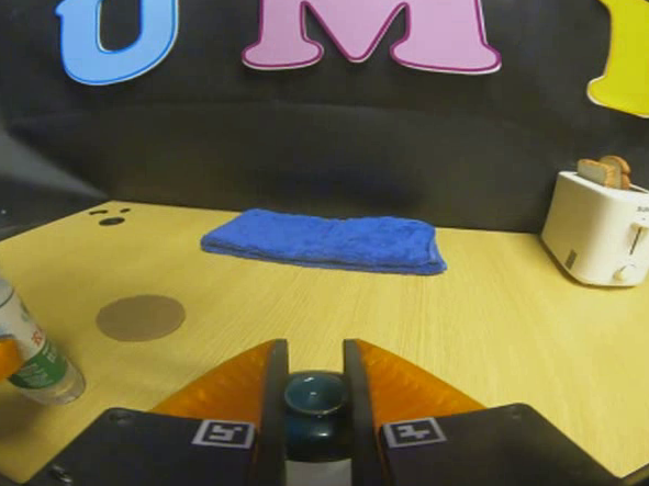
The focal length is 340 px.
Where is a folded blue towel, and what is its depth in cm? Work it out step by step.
Position in the image: (322, 240)
Edge pixels: (208, 233), (437, 248)
Size in the image = sqrt((437 - 208)**2 + (248 - 233)**2) = 229 px
True size ~ 33.5 cm
Depth = focal length * true size / size in the image = 340 * 33.5 / 229 = 49.7 cm
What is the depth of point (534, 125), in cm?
39.5
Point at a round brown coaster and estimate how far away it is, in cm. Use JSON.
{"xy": [141, 317], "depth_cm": 31.3}
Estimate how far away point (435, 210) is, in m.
0.532
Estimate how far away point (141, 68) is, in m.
0.460
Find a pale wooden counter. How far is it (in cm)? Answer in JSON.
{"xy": [541, 339], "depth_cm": 26.4}
